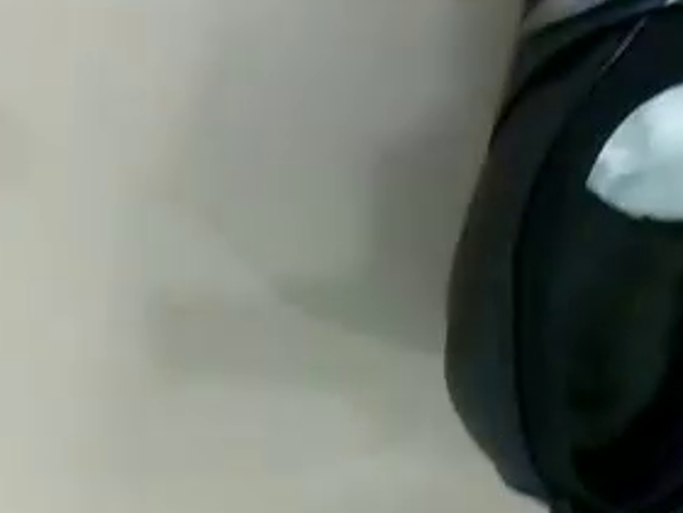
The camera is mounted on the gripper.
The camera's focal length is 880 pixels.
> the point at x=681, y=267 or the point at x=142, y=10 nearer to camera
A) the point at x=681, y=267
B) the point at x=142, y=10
A
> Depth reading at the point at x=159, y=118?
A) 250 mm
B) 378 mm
A
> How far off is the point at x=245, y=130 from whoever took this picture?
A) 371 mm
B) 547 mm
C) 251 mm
C
